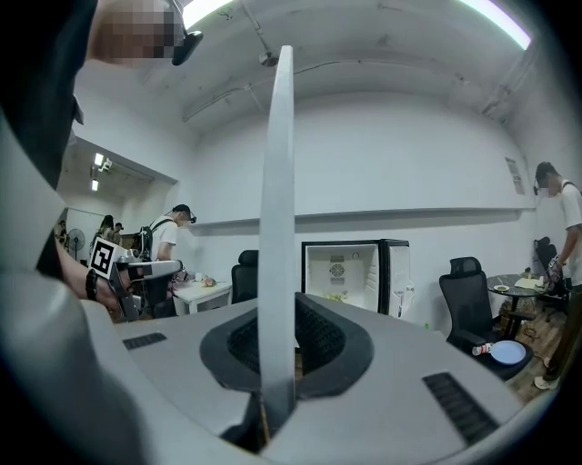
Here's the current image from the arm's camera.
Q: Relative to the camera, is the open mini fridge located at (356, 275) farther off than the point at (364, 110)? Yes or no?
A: no
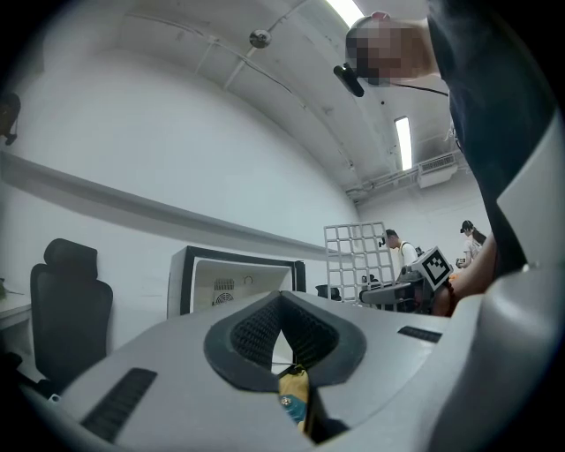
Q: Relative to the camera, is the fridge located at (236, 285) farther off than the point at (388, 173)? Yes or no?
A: no
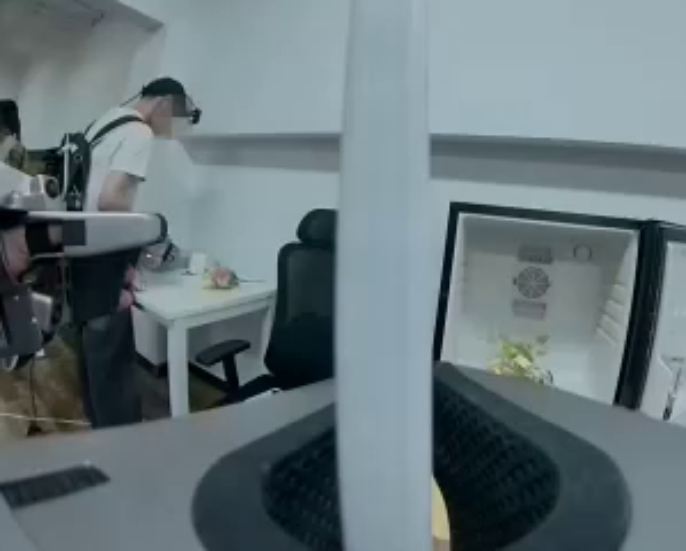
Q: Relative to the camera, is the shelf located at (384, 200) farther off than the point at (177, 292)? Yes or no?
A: no
